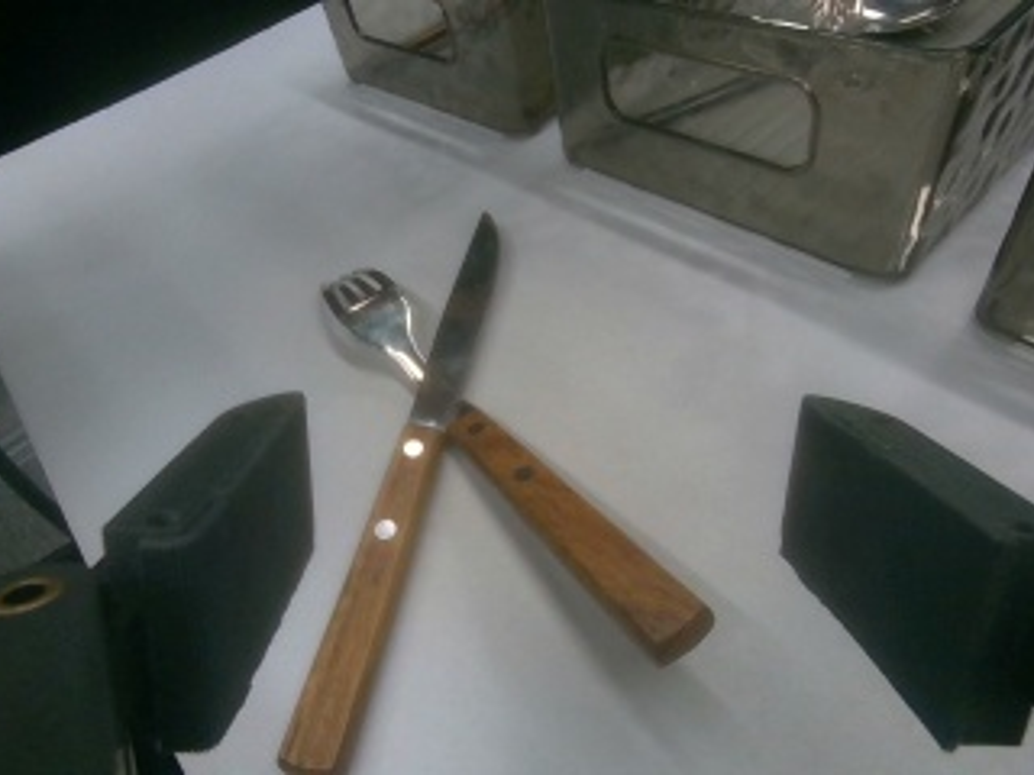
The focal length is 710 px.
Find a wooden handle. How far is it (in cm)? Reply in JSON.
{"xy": [664, 615], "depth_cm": 14.4}
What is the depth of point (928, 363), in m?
0.204
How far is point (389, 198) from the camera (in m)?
0.320
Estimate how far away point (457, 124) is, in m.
0.353
